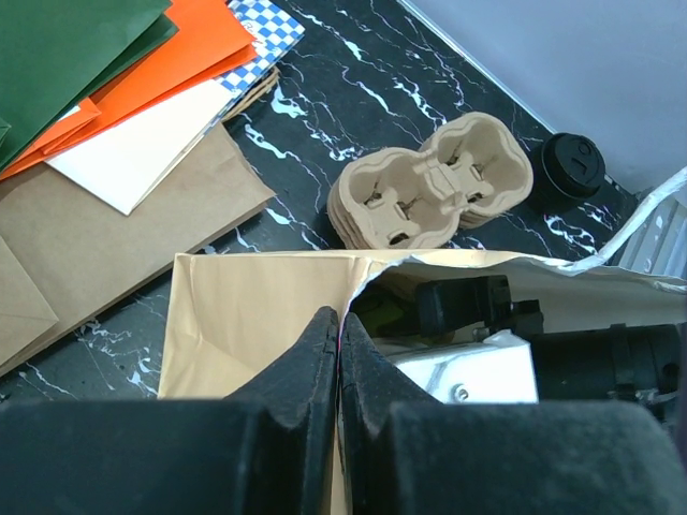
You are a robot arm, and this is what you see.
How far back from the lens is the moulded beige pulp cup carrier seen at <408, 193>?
I'd estimate 46.4 centimetres.
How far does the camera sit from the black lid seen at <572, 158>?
53.3 centimetres.
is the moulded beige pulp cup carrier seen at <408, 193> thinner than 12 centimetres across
yes
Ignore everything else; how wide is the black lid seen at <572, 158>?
Around 7.9 centimetres, I'd say.
